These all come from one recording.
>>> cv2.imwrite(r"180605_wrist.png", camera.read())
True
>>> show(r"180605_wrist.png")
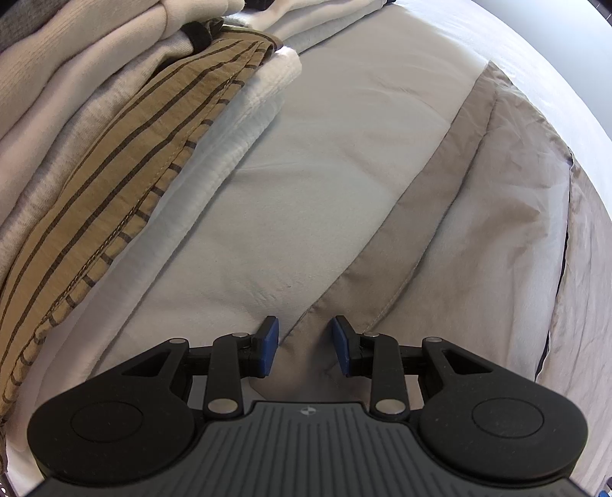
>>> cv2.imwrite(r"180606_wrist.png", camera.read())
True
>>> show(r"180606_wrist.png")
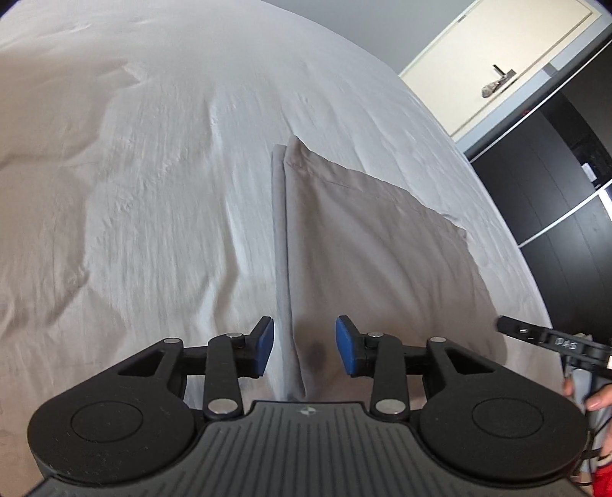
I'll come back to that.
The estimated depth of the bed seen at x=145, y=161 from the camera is 20 cm.
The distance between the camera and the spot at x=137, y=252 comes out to 17 cm.
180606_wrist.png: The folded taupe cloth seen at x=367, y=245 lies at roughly 28 cm from the camera.
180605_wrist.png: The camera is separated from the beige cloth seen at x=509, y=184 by 27 cm.
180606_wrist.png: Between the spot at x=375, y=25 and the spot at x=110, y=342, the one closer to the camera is the spot at x=110, y=342.
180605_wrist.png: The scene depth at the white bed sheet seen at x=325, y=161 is 21 cm.
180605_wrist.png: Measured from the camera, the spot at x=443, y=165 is 25 cm away.
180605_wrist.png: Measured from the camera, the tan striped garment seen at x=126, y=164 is 10 cm away.
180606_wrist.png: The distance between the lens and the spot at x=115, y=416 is 5 cm.
